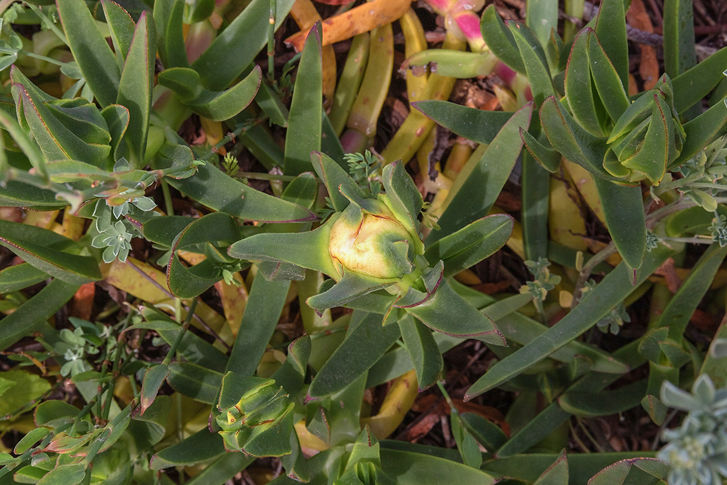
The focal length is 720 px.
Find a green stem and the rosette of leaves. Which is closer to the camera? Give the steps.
Green stem: at (180, 334), depth ~ 29.1 cm
Rosette of leaves: at (385, 254), depth ~ 23.2 cm
Compare the depths: 23.2 < 29.1
Closer: rosette of leaves
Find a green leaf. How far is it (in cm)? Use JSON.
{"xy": [571, 323], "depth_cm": 28.6}
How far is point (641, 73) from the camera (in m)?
0.347
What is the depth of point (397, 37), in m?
0.350
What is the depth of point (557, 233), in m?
0.339
